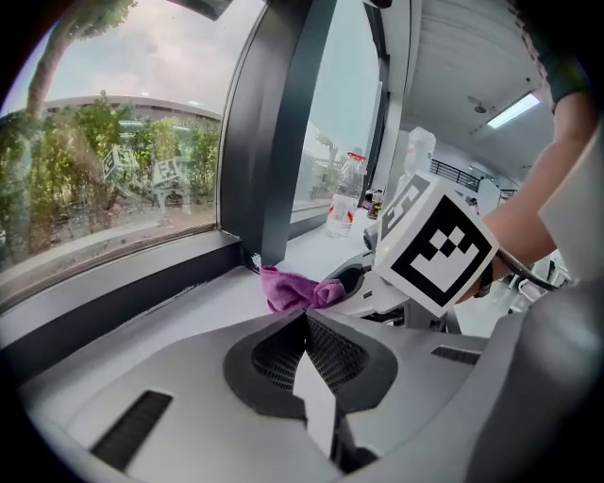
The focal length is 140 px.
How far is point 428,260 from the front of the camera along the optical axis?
6.4 cm

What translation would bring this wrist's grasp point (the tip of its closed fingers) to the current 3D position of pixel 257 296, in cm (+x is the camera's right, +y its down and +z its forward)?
(-7.5, 2.9, 8.5)

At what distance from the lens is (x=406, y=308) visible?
0.272 feet

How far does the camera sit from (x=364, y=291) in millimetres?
119

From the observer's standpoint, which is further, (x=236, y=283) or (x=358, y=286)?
(x=236, y=283)

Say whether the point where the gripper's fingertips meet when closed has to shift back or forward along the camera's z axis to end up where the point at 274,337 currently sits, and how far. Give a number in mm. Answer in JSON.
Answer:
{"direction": "back", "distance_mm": 41}

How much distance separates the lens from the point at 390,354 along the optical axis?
0.150 ft

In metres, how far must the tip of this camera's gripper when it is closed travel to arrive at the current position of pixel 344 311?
0.032

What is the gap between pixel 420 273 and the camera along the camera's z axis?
0.219 ft

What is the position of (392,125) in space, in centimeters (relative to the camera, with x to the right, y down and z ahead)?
(149.1, -192.2, 177.7)

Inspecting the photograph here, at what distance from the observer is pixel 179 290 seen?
15.0 centimetres

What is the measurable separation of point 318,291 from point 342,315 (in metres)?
0.054

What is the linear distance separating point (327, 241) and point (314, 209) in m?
0.201

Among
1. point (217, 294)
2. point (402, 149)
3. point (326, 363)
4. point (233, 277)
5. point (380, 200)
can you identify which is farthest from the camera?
point (402, 149)

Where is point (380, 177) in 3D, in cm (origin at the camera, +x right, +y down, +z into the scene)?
(131.3, -105.9, 212.9)

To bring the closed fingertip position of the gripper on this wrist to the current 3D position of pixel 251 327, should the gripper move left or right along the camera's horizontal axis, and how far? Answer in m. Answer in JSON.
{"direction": "left", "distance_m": 0.038}

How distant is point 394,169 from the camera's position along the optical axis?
1.999m

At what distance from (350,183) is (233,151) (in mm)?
353

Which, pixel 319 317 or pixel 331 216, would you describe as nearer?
pixel 319 317

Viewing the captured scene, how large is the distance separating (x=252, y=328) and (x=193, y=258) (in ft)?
0.488

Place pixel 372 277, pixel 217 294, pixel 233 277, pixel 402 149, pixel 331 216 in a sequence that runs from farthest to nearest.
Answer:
1. pixel 402 149
2. pixel 331 216
3. pixel 233 277
4. pixel 217 294
5. pixel 372 277

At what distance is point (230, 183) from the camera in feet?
0.697

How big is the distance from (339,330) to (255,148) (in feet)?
0.734

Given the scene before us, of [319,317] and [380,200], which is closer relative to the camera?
[319,317]

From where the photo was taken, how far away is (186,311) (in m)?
0.138

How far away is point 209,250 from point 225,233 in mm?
65

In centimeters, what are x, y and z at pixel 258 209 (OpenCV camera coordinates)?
(-6.5, -4.4, 19.8)
